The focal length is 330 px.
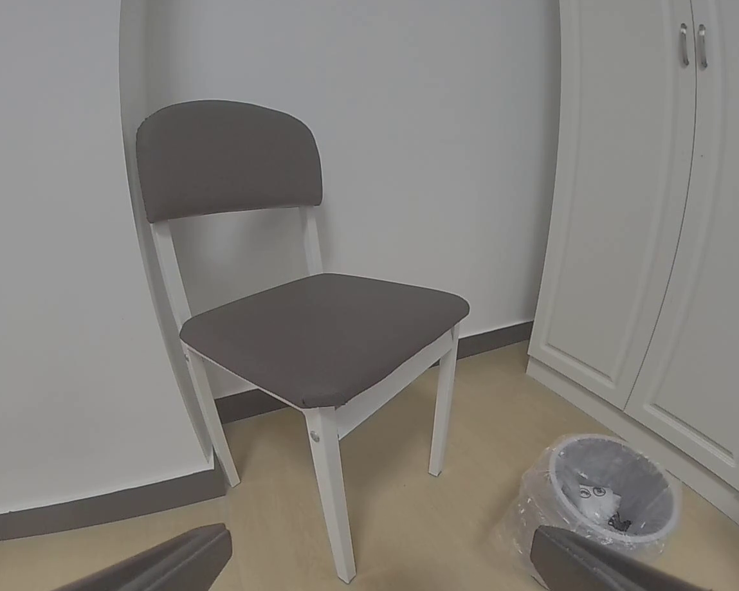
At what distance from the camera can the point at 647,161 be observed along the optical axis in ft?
2.158

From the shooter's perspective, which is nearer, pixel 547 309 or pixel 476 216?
pixel 547 309

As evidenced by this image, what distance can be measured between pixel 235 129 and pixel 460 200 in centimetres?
71.5

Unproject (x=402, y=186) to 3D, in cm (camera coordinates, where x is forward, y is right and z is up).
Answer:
(96.2, 9.2, 31.6)

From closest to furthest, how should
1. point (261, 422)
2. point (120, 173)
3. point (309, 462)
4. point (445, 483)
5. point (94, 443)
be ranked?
point (120, 173)
point (94, 443)
point (445, 483)
point (309, 462)
point (261, 422)

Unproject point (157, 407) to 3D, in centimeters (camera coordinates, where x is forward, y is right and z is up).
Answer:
(54.9, -41.1, -19.8)

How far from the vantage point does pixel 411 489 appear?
2.174 ft

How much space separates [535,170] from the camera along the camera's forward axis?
115.5 cm

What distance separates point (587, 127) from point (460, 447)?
3.117ft

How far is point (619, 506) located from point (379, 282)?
640 millimetres

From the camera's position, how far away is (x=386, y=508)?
61.4 cm

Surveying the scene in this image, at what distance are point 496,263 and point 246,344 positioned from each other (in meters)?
1.013

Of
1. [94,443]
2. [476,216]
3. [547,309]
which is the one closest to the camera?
[94,443]

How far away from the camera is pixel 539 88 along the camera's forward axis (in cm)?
106.4

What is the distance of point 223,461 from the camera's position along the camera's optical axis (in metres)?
0.643

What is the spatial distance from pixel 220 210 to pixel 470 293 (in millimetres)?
884

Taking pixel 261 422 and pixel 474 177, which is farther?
pixel 474 177

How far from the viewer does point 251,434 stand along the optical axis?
2.799ft

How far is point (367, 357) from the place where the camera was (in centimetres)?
37.9

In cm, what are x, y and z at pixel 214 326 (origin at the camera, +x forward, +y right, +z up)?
(48.8, -24.0, -4.1)

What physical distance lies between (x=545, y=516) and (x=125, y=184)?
2.620 ft

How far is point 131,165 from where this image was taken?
464 mm

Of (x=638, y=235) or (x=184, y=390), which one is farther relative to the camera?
(x=638, y=235)
